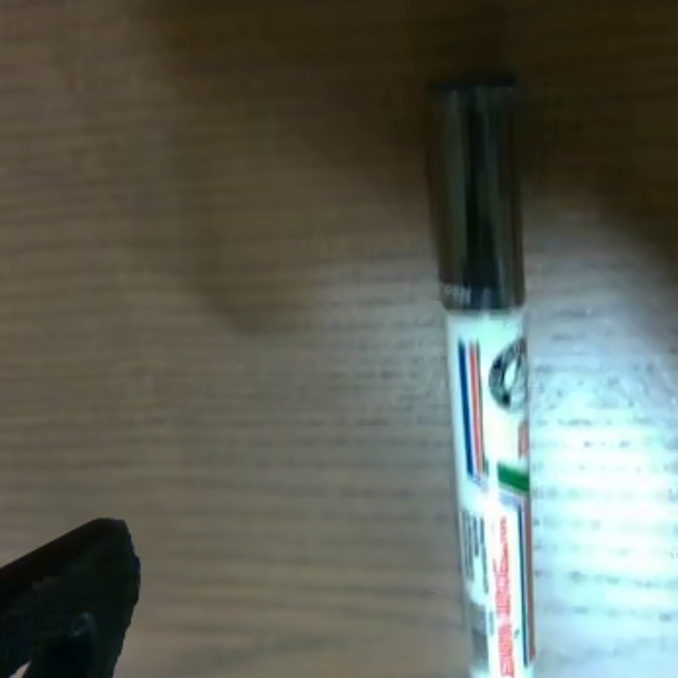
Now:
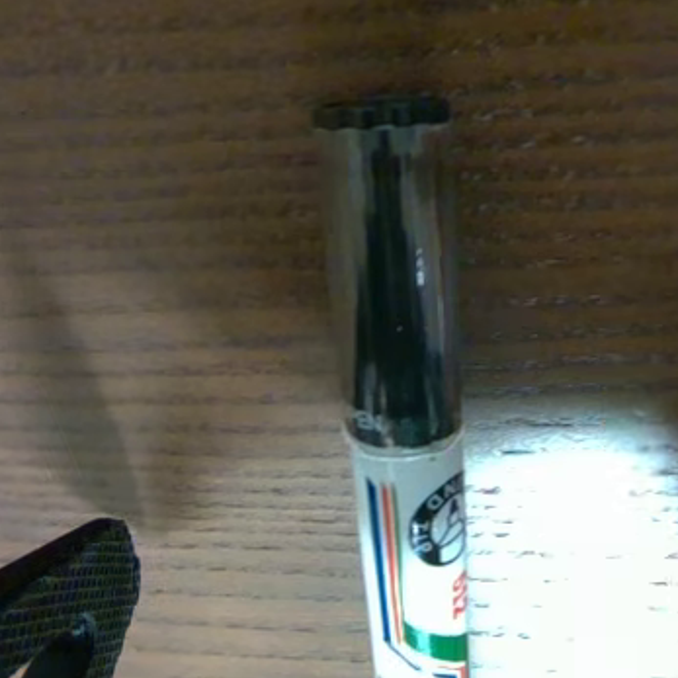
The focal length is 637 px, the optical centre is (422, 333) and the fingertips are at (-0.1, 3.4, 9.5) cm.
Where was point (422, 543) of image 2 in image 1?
[497, 388]
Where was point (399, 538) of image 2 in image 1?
[481, 386]
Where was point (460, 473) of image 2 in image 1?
[524, 337]
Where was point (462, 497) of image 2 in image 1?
[523, 355]
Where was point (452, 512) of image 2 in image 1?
[518, 366]
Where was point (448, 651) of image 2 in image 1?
[513, 482]
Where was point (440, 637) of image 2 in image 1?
[507, 470]
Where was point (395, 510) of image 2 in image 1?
[478, 363]
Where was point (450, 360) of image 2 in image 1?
[517, 246]
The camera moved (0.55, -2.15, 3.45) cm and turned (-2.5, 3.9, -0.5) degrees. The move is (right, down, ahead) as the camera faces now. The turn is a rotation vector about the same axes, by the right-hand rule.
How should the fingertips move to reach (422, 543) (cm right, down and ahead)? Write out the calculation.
Match in image 1: (497, 388)
Lens distortion: small
Without the rotation = (497, 388) rotated by (2.5, -3.9, 0.5) degrees = (453, 360)
Disparity in y = 360 − 543 = -183 px
Pixels from centre = 360 − 333 = 27 px
Depth = (focal length × move down − pixels from centre × move ahead) ÷ disparity = (637 × (-2.15) − 27 × 3.45) ÷ (-183) = (-1369.55 − 93.15) ÷ (-183) = -1462.7 ÷ (-183) = 8.0 cm
Right of the camera = (x − centre x) × depth ÷ focal length = (422 − 422) × 8.0 ÷ 637 = 0.0 cm
Down from the camera = (y − centre y) × depth ÷ focal length = (543 − 333) × 8.0 ÷ 637 = 2.6 cm
Offset = (right, down, depth) − fingertips = (0.0, 2.6, 8.0) − (-0.1, 3.4, 9.5) = (0.1, -0.8, -1.5) cm
Between the fingers? maybe
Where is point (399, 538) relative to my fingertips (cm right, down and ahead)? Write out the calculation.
Match in image 1: (481, 386)
Lens distortion: small
Without the rotation = (481, 386) rotated by (2.5, -3.9, 0.5) degrees = (437, 358)
Disparity in y = 358 − 538 = -180 px
Pixels from centre = 358 − 333 = 25 px
Depth = (focal length × move down − pixels from centre × move ahead) ÷ disparity = (637 × (-2.15) − 25 × 3.45) ÷ (-180) = (-1369.55 − 86.25) ÷ (-180) = -1455.8 ÷ (-180) = 8.1 cm
Right of the camera = (x − centre x) × depth ÷ focal length = (399 − 422) × 8.1 ÷ 637 = -0.3 cm
Down from the camera = (y − centre y) × depth ÷ focal length = (538 − 333) × 8.1 ÷ 637 = 2.6 cm
Offset = (right, down, depth) − fingertips = (-0.3, 2.6, 8.1) − (-0.1, 3.4, 9.5) = (-0.2, -0.8, -1.4) cm
Between the fingers? maybe
